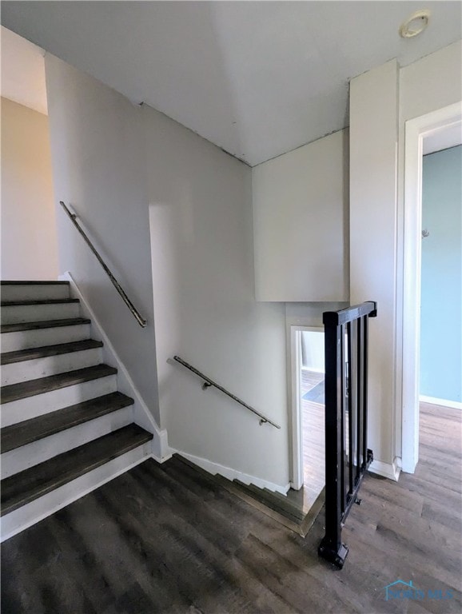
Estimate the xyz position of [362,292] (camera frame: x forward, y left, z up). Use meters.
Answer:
(1.42, -0.76, 0.09)

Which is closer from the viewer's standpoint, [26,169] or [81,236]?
[81,236]

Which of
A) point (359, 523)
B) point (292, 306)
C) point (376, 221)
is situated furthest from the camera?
point (292, 306)

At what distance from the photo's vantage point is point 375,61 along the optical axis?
1294 millimetres

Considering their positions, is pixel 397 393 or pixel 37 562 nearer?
pixel 37 562

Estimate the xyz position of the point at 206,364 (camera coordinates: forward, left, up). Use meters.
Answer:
(2.01, 0.20, -0.47)

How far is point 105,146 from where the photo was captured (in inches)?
74.0

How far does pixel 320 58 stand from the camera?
1286 millimetres

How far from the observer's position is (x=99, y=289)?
83.4 inches

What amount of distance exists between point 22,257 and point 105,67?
2.76 meters

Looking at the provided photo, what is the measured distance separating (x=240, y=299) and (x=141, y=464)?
4.92 feet

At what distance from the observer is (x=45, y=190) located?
3307 millimetres

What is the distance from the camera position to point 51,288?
92.5 inches

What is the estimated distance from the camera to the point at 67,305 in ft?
7.48

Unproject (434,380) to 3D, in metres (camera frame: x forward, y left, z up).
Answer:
(2.30, -1.89, -0.69)

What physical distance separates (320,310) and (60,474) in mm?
2223

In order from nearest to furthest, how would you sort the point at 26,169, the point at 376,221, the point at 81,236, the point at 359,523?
the point at 359,523, the point at 376,221, the point at 81,236, the point at 26,169

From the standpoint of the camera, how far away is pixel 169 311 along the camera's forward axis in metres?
1.73

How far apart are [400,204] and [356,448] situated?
1.27m

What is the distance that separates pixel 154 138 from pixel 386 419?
2.24m

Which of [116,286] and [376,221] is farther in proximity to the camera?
[116,286]

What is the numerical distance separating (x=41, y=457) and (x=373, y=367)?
1973 millimetres

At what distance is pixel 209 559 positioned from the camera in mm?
1010
